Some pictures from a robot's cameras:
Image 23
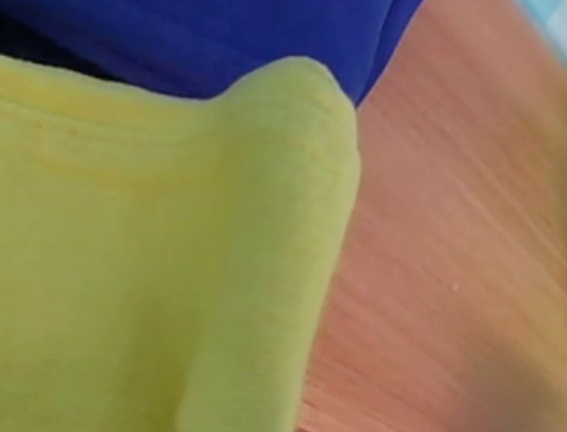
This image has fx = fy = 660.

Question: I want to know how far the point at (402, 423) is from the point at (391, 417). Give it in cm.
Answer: 1.0 centimetres

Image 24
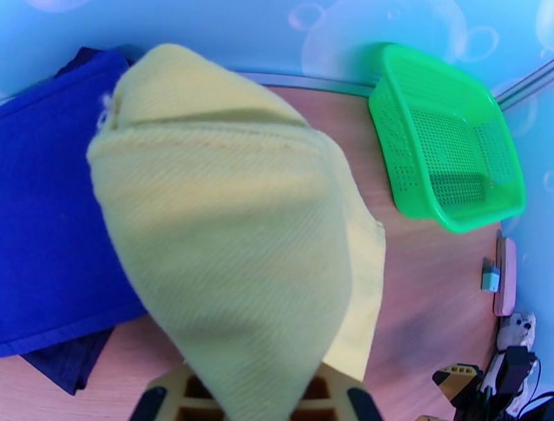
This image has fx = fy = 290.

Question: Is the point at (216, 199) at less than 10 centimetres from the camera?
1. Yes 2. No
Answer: 1.

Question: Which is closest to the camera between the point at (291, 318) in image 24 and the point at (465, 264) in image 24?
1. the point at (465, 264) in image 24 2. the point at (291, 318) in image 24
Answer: 2.

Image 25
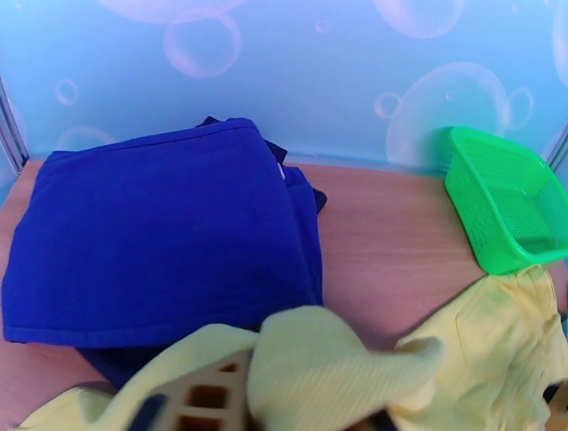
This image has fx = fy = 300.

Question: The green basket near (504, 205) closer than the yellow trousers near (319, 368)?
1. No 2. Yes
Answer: 1.

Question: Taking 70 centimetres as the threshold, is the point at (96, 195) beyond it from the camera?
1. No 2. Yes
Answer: 1.

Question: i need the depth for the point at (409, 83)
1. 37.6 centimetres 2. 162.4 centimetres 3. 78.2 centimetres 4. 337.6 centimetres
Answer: 1.

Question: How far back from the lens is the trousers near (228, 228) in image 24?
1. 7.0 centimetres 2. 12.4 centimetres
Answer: 1.

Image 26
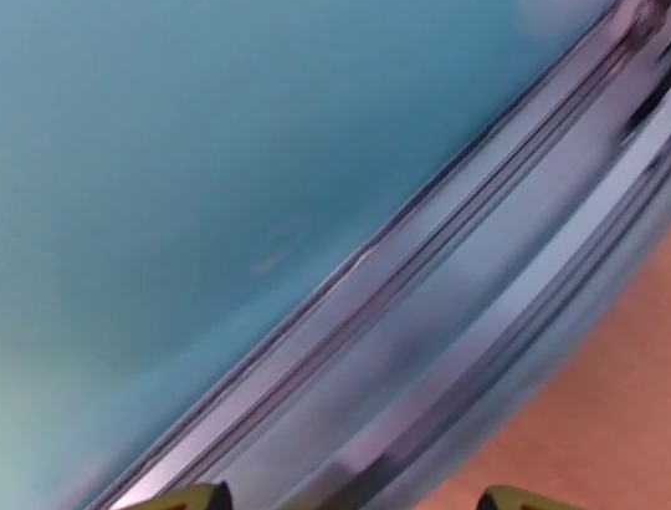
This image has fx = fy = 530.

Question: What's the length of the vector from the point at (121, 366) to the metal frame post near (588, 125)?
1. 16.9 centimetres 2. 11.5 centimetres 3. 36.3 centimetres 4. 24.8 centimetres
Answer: 1.

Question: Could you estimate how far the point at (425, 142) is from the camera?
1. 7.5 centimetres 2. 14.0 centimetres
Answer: 2.

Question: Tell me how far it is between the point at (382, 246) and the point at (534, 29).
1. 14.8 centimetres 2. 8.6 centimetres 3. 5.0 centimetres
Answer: 2.

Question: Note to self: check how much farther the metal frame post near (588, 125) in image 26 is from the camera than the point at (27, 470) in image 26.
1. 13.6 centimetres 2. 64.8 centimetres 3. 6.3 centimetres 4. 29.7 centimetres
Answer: 3.

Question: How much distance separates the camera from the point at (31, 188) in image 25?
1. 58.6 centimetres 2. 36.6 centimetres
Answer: 2.

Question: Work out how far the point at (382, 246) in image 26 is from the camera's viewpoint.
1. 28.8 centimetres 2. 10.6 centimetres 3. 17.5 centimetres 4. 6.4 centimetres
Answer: 3.

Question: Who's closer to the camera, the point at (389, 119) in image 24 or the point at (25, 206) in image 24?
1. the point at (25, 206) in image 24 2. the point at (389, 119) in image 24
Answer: 1.

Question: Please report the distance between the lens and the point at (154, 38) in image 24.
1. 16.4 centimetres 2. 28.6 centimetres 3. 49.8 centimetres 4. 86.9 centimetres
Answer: 2.

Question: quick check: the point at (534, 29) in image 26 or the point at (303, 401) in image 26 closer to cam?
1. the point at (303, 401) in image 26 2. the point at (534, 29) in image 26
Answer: 2.

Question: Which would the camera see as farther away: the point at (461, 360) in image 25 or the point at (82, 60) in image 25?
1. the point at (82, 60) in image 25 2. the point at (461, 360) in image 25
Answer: 1.

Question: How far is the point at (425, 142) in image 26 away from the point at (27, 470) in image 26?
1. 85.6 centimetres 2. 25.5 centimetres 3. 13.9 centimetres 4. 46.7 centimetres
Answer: 3.

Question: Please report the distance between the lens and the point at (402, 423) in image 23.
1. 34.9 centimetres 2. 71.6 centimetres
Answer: 1.

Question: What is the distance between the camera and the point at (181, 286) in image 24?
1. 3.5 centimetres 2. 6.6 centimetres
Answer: 2.

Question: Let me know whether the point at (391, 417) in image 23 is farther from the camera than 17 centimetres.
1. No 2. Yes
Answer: 2.

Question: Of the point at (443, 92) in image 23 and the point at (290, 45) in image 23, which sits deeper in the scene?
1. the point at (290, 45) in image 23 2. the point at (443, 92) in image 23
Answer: 2.

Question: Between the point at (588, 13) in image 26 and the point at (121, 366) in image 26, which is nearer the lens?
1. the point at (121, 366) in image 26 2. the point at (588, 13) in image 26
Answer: 1.

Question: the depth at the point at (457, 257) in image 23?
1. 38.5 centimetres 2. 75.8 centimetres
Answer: 1.

